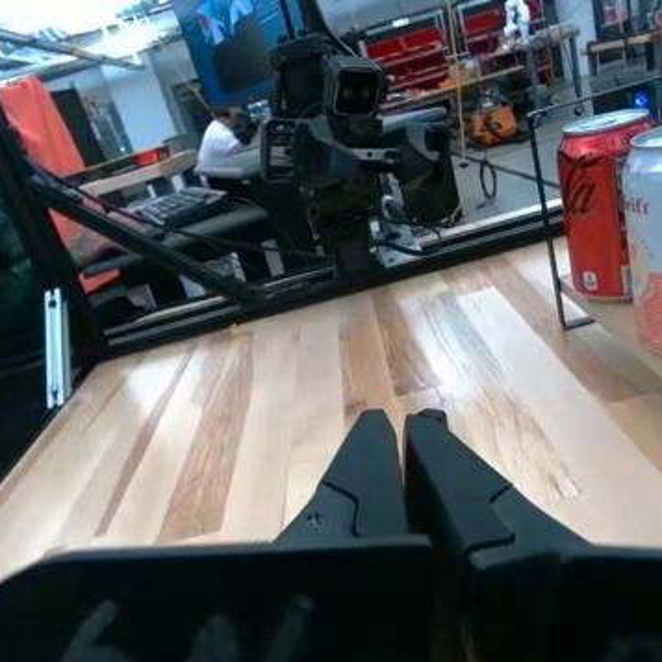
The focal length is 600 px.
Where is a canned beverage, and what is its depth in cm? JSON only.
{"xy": [594, 145], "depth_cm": 38.4}
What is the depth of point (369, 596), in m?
0.036
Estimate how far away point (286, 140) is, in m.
0.569
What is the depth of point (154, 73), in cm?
356.0
